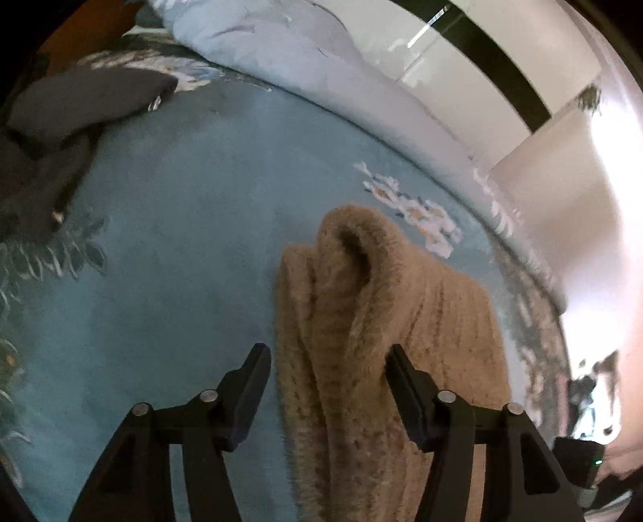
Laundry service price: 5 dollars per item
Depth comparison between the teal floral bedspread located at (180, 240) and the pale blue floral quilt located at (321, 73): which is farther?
The pale blue floral quilt.

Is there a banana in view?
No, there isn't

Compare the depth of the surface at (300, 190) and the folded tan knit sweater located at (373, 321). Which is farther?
The surface at (300, 190).

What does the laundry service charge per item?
5 dollars

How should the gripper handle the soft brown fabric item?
Grip it gently without snagging it

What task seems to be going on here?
Folding or picking up cloth items

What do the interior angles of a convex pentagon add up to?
The interior angles of a convex pentagon add up to 540 degrees.

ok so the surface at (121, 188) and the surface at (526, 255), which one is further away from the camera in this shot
The surface at (526, 255).

